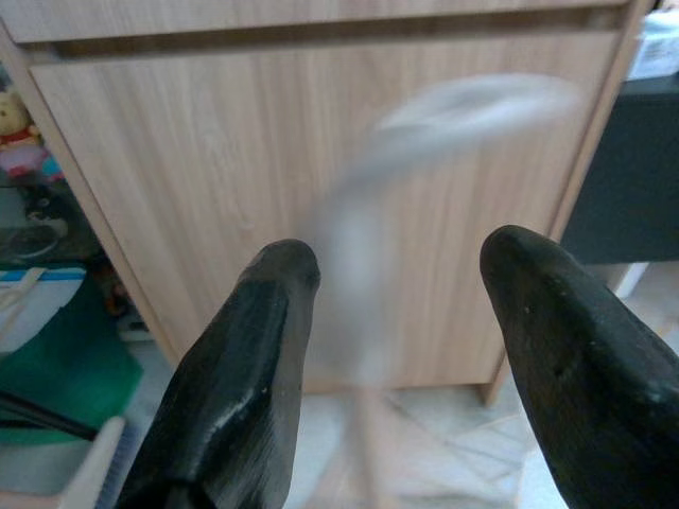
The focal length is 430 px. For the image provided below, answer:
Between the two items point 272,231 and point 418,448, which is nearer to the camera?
point 272,231

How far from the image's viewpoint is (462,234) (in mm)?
536

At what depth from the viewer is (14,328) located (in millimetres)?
739

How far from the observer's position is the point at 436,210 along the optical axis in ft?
1.671

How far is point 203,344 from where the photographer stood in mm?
63

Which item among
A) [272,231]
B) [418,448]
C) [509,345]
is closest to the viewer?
[509,345]

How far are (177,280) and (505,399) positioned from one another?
25.79 inches

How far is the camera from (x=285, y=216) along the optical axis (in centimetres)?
50.4

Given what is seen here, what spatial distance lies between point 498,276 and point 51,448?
0.996 metres

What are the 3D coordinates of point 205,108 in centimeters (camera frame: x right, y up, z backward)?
(-13.2, 13.7, -41.3)

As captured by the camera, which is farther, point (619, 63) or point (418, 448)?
point (418, 448)

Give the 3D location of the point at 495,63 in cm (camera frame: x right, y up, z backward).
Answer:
(14.5, 17.5, -40.0)

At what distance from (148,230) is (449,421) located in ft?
2.074

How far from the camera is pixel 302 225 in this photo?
20.22 inches

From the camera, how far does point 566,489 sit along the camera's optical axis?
6.8cm

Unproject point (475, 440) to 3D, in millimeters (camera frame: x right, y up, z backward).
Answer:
(245, -349, -781)

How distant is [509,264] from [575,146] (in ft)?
1.475

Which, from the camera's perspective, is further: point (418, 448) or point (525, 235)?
point (418, 448)

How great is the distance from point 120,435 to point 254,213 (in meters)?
0.567

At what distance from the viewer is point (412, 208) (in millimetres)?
505

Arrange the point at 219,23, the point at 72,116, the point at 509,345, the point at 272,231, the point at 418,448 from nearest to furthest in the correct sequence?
the point at 509,345 < the point at 219,23 < the point at 72,116 < the point at 272,231 < the point at 418,448

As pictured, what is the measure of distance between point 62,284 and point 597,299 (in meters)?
0.930

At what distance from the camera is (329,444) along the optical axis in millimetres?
780
